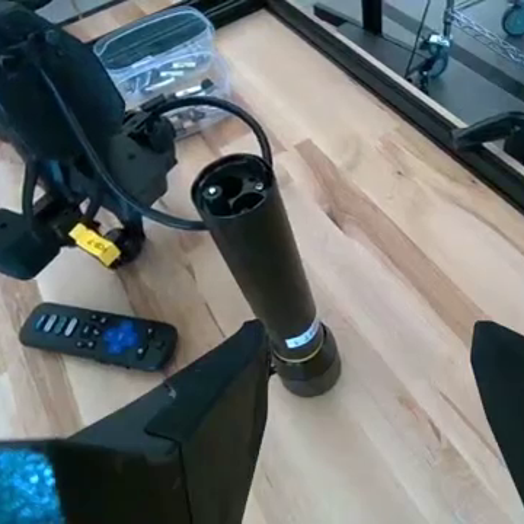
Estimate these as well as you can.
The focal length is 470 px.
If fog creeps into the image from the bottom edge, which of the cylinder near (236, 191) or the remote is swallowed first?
The remote.
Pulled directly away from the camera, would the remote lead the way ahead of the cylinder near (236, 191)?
Yes.
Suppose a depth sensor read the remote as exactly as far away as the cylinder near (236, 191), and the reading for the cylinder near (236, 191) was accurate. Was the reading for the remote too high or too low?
Too low.
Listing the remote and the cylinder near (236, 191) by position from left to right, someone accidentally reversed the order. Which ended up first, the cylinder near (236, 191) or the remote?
The cylinder.
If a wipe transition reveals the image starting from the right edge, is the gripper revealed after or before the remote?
Before.
